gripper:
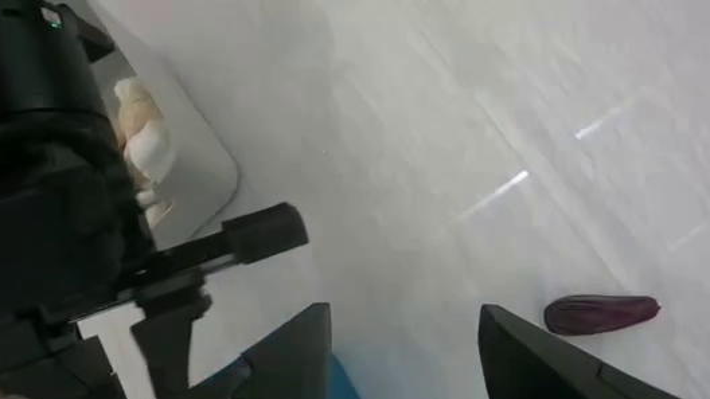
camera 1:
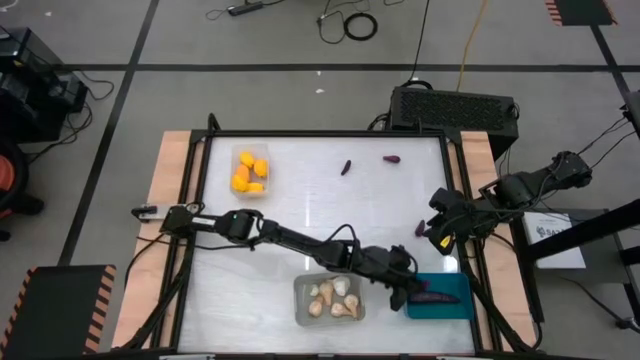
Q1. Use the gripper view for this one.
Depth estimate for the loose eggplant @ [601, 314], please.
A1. Approx. 251 millimeters.

